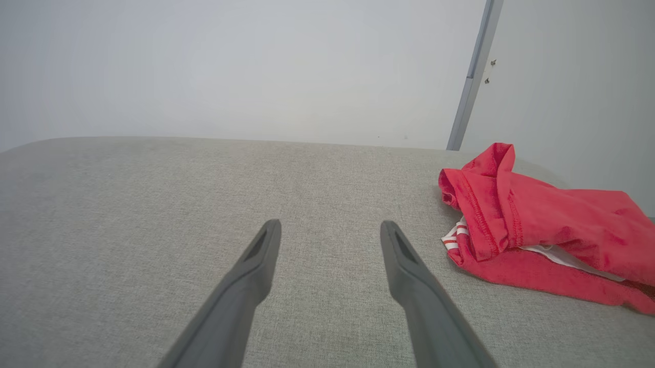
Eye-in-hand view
In this image, the depth of the crumpled red garment at <542, 219> is roughly 21.5 cm.
Between the spot at pixel <357, 217> and the spot at pixel <378, 178>, the one lying at greater depth is the spot at pixel <378, 178>.
Looking through the camera, the spot at pixel <358, 180> is about 33.1 cm away.
The segment joining the spot at pixel <358, 180> and the spot at pixel <357, 217> has a length of 7.4 cm.
Relative to the camera, the spot at pixel <588, 339> sits at a depth of 17.4 cm.
Between the spot at pixel <464, 140> and the spot at pixel <462, 190>, the lens is nearest to the spot at pixel <462, 190>.
